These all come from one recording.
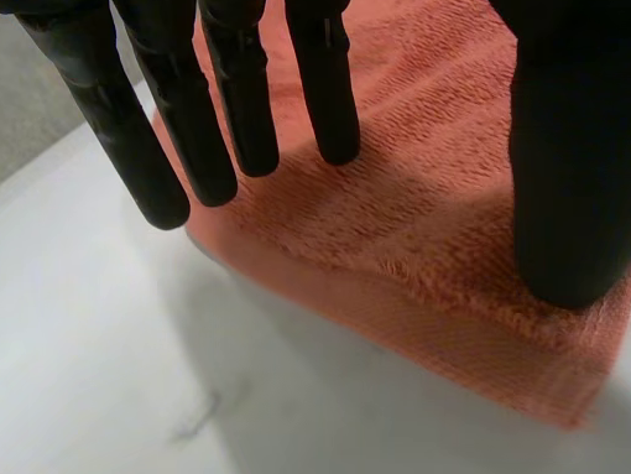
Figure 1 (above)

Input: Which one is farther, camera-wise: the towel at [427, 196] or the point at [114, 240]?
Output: The point at [114, 240]
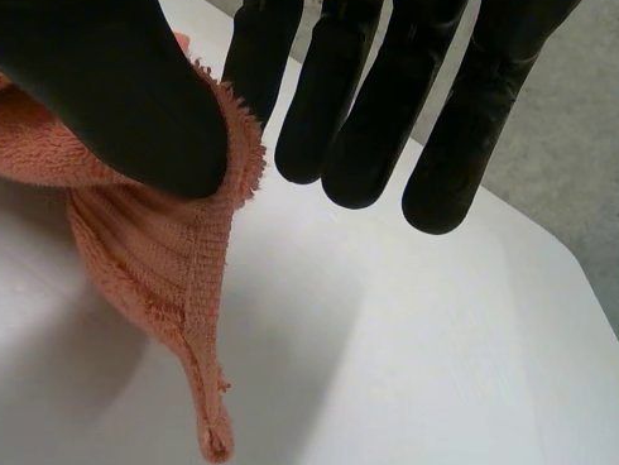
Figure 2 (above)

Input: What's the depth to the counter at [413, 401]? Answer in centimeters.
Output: 23.6 cm
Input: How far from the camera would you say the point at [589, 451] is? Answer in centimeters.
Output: 30.1 cm
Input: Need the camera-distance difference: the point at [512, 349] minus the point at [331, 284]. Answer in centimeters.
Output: 6.6 cm
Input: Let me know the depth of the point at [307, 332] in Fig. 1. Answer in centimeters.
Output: 13.6 cm
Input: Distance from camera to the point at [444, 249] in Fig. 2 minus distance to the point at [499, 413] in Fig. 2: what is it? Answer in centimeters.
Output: 12.4 cm
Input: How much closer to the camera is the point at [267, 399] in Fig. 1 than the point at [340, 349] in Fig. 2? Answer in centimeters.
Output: 10.8 cm
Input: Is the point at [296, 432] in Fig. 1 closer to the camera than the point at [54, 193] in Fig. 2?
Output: Yes
